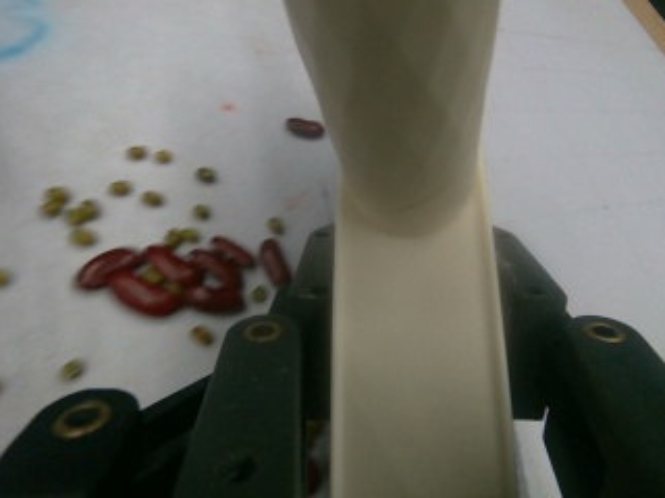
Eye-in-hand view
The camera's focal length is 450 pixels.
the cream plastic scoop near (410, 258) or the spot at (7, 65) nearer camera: the cream plastic scoop near (410, 258)
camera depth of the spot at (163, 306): 121mm
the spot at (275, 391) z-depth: 60mm
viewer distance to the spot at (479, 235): 84mm
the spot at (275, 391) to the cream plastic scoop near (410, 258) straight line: 36mm
